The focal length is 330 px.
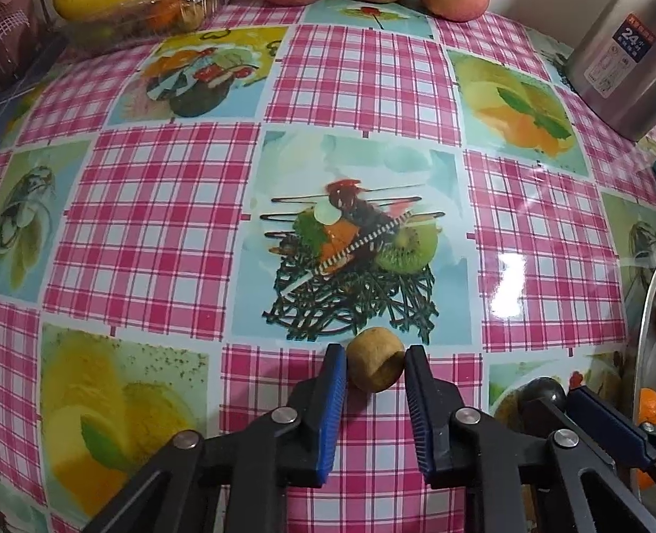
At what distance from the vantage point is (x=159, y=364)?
13.4 cm

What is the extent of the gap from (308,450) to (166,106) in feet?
0.701

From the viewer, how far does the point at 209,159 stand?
6.66 inches

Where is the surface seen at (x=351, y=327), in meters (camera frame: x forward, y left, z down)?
(0.145, -0.010, 0.027)

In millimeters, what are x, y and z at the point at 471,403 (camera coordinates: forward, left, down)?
(135, -67, 66)

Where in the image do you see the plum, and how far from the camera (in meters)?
(540, 392), 0.120 meters

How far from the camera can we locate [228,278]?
149 mm

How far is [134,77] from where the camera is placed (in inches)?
7.51

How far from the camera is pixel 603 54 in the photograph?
0.574 ft

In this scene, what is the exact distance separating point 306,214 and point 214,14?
0.774ft

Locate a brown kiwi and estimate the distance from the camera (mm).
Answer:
[375, 356], 120 mm

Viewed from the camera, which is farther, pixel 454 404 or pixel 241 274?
pixel 241 274

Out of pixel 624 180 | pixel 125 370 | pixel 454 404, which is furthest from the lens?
pixel 624 180

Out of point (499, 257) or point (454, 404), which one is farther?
point (499, 257)

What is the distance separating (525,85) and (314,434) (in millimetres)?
297

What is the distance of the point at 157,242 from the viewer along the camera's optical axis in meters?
0.153

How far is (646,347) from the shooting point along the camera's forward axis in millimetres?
120

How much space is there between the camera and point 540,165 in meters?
0.183

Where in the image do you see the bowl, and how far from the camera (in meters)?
(649, 313), 0.117 meters

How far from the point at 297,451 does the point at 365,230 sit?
0.366 feet
